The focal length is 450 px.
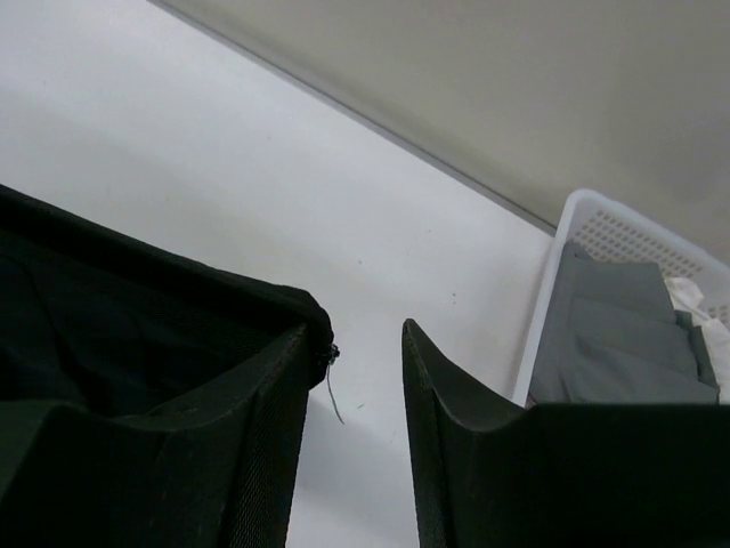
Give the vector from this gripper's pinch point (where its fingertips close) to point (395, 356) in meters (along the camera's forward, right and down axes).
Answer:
(0.377, 0.029, 0.082)

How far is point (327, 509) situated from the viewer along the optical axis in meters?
0.44

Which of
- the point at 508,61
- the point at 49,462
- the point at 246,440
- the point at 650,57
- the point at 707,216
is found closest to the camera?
the point at 49,462

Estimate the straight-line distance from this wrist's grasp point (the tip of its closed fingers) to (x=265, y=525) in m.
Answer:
0.07

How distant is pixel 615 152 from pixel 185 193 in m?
0.53

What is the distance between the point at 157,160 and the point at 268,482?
21.76 inches

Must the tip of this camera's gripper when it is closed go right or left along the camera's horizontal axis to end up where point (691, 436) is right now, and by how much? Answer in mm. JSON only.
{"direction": "right", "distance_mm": 29}

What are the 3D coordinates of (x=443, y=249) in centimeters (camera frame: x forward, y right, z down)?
(60.5, 9.2, -2.9)

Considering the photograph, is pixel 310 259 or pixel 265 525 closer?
pixel 265 525

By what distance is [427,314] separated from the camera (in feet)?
1.83

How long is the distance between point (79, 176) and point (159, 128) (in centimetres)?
11.2

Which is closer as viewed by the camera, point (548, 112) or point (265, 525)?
point (265, 525)

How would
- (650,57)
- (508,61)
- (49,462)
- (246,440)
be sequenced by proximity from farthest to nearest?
(508,61), (650,57), (246,440), (49,462)

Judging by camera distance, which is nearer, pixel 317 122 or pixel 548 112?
pixel 548 112

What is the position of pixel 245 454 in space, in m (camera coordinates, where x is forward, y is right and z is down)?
(0.075, -0.022, 0.031)

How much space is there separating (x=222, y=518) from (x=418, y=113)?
63.1 centimetres

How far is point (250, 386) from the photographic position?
3.48 inches

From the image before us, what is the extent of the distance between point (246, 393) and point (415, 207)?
0.55m

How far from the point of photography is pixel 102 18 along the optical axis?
24.16 inches

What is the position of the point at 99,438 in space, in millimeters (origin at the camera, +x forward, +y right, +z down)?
(41, -26, 16)

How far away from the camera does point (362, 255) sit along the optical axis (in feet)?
1.87

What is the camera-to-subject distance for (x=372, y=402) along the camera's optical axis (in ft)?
1.63

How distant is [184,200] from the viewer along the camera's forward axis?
53.8 cm

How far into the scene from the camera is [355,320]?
20.94 inches

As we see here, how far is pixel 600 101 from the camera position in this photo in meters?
0.51

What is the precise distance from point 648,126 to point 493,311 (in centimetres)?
28.0

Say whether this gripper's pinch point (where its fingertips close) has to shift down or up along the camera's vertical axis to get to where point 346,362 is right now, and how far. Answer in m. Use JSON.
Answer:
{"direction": "down", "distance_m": 0.085}
